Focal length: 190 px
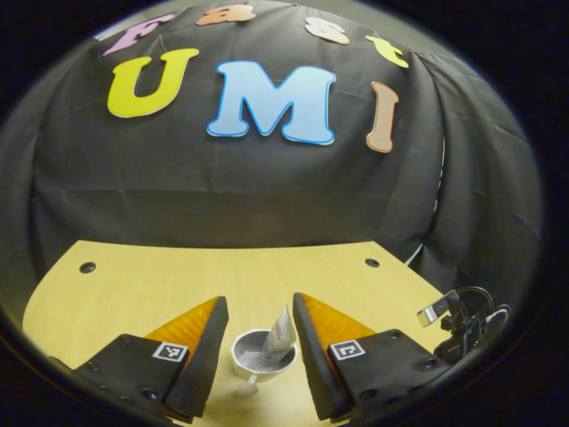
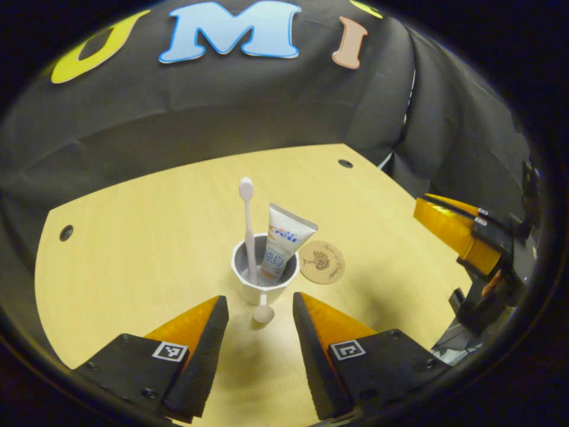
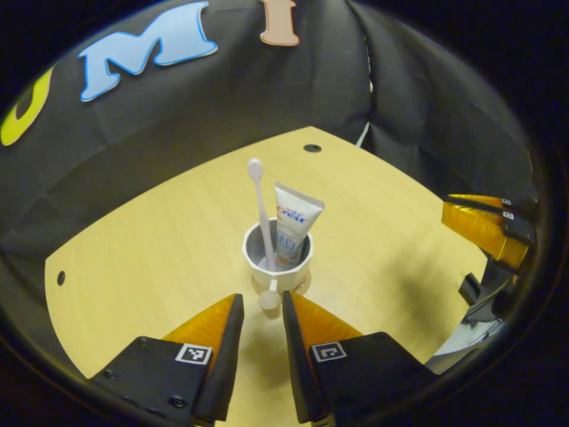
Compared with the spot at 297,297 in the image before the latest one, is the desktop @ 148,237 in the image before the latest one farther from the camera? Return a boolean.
True
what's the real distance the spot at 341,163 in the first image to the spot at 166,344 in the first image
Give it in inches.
26.8
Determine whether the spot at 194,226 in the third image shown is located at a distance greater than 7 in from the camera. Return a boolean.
True
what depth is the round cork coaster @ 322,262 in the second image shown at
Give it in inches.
13.3
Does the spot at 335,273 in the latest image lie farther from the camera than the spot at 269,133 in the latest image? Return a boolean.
False
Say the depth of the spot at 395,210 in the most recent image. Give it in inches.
13.7
